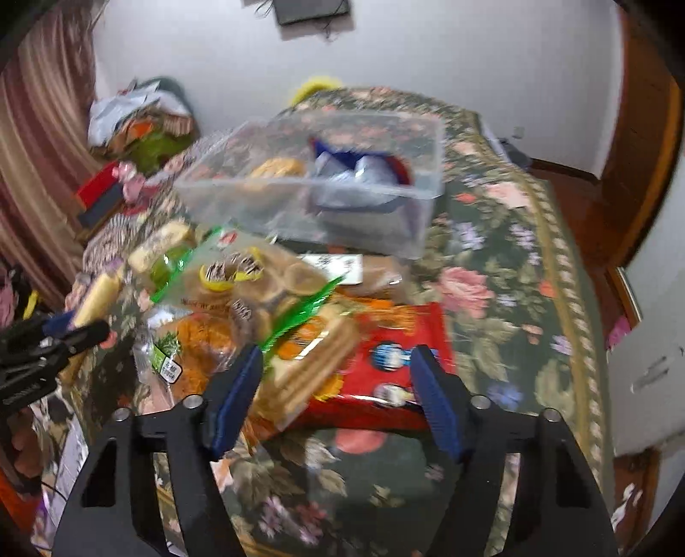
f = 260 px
What's the distance to the spot at pixel 191,363 from the camera position (mm)? Answer in JSON.

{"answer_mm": 124}

Depth of the spot at pixel 303,503 from the viewer (mm)? Answer in JSON.

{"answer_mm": 110}

depth of the spot at pixel 397,220
Measure in mm. Answer in JSON.

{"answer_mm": 187}

How far does the spot at pixel 418,285 lie from the point of view of this shot (mm)? Answer in JSON.

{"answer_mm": 207}

Give me the range from the camera to the spot at pixel 459,184. Measure in mm. Answer in JSON.

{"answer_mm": 266}

Find the distance between the spot at pixel 361,336 and the camera. Measure in mm. Answer in JSON.

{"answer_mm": 146}

